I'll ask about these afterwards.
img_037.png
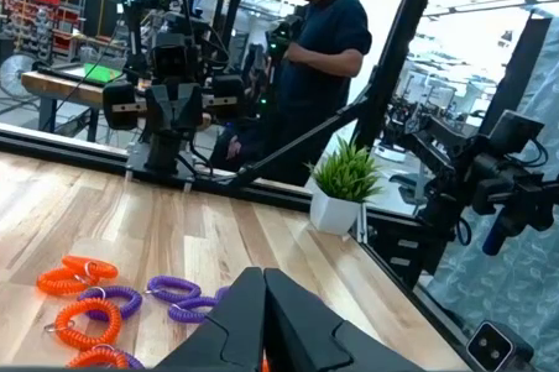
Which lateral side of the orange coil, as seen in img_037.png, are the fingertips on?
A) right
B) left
A

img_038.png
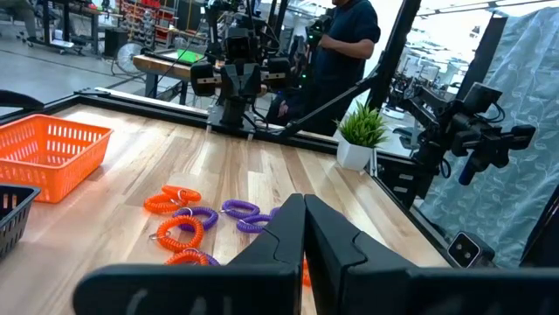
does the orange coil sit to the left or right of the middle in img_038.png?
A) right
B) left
B

